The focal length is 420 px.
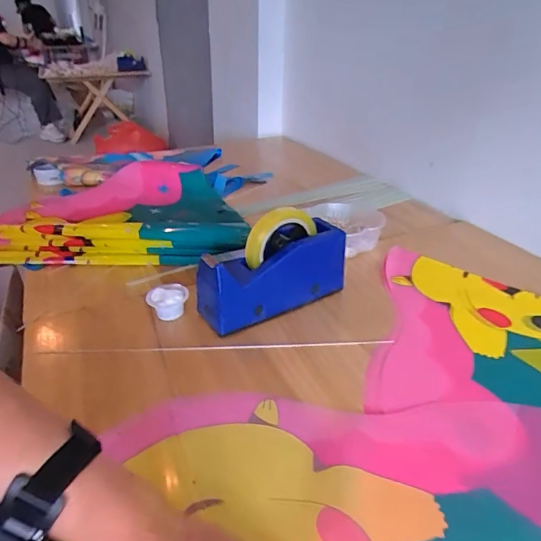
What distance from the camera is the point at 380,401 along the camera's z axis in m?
0.441

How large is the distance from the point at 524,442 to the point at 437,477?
0.335 ft

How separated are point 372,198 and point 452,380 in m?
0.534

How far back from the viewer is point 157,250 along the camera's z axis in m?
0.701

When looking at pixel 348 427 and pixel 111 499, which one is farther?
pixel 348 427

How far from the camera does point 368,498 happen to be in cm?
35.0

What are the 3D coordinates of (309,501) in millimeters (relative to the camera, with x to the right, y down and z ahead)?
(32, 190, 348)

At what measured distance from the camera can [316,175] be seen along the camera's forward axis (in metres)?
1.421

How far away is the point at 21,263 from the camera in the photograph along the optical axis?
0.714 meters

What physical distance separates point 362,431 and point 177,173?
0.751 metres

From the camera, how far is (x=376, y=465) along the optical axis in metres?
0.375

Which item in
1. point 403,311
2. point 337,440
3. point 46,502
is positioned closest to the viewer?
point 46,502

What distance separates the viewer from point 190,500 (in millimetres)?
353

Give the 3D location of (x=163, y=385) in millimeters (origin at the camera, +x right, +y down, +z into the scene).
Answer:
(-120, 130, 477)

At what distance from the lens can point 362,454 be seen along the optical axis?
15.13 inches

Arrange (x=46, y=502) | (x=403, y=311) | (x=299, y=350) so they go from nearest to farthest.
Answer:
(x=46, y=502), (x=299, y=350), (x=403, y=311)

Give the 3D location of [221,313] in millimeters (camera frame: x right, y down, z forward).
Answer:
(-60, 53, 522)

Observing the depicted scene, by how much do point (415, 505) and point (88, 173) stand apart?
1002 mm

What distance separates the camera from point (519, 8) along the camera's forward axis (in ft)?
0.820

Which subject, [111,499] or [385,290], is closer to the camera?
[111,499]

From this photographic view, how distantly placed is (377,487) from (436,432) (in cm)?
8.7

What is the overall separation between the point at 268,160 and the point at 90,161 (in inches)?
24.73

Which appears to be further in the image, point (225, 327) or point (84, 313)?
point (84, 313)
